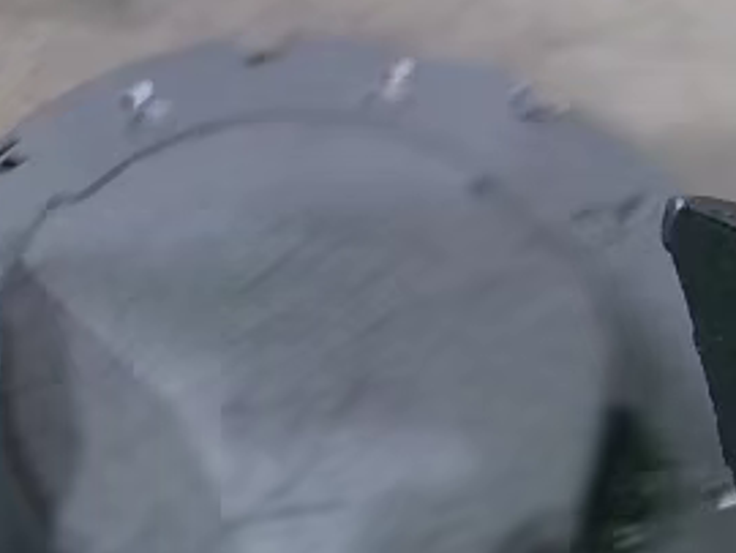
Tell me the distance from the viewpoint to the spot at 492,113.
116 mm.
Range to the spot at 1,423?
96 mm.
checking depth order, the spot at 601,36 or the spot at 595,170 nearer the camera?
The spot at 595,170.
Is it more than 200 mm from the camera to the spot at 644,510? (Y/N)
N.
